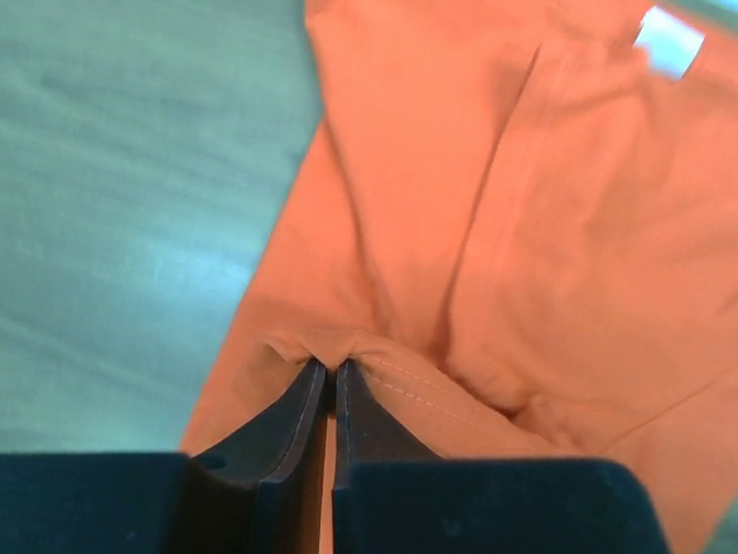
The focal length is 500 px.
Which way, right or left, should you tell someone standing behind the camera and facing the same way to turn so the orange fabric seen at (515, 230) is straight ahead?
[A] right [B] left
A

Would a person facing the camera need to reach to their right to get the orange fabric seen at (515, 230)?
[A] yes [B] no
B

